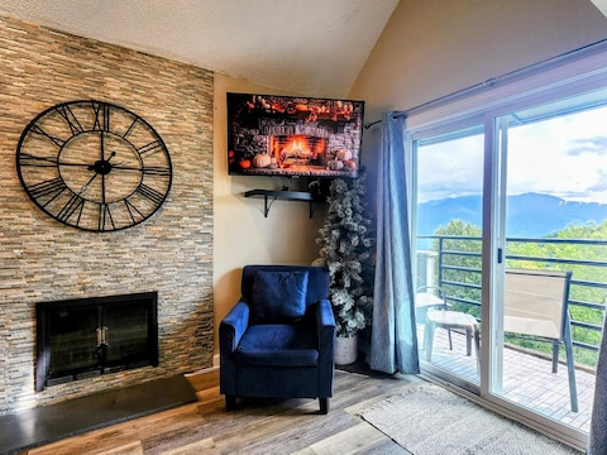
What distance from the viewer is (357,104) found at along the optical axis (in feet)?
8.88

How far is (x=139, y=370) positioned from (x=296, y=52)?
2871mm

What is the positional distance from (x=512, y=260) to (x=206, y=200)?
2345mm

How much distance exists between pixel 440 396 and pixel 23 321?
9.40 ft

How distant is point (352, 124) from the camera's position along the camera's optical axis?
8.93 ft

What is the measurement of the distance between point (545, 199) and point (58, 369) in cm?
339

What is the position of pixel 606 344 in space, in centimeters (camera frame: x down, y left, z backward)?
(54, -140, -145)

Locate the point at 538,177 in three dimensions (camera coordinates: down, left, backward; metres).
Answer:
(-0.31, -1.47, -1.98)

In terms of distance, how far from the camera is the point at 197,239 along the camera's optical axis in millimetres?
2763

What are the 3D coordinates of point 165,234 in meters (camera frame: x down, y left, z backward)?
(0.05, 1.09, -2.62)

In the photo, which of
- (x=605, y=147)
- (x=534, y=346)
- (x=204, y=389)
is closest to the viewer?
(x=605, y=147)

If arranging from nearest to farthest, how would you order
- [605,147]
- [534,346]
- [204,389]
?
[605,147] < [534,346] < [204,389]

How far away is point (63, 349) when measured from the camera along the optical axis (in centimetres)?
232

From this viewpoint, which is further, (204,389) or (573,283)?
(204,389)

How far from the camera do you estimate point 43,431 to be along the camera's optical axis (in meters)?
1.95

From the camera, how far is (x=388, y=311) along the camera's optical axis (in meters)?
2.59

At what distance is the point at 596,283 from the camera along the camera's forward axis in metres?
1.78

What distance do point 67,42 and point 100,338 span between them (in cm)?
207

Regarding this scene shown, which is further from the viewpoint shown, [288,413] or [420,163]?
[420,163]

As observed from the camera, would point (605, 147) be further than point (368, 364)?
No

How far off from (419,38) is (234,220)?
2126 millimetres

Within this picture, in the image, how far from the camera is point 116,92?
2426 mm

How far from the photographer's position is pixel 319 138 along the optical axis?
2.71 metres
